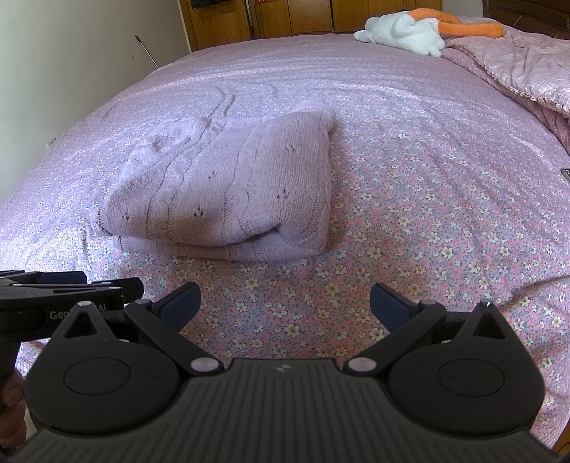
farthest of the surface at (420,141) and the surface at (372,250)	surface at (420,141)
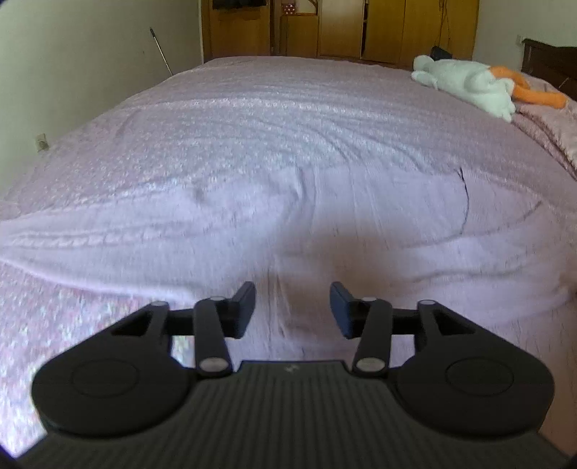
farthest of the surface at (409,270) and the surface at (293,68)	surface at (293,68)
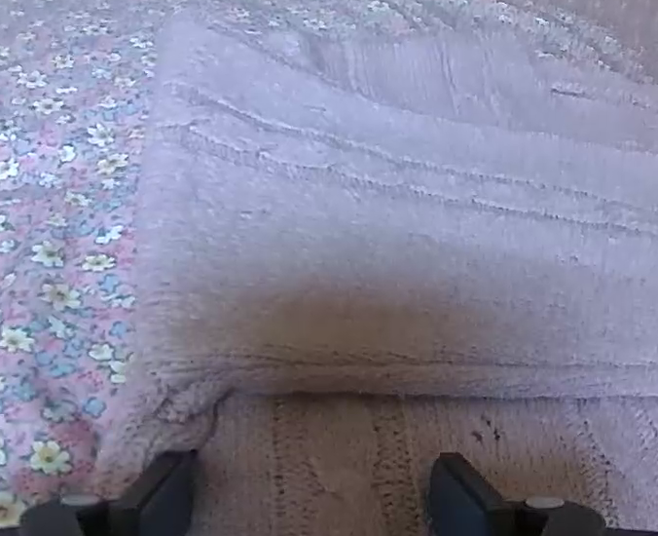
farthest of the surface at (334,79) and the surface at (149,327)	surface at (334,79)
